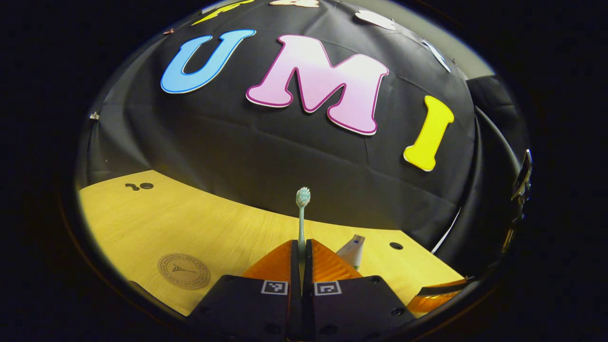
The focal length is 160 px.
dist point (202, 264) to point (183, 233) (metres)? 0.097
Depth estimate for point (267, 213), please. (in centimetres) 44.0
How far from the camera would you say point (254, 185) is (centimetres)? 42.4
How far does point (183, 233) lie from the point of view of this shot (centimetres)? 21.5
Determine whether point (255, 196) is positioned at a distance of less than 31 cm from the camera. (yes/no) no
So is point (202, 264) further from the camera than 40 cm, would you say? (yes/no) no
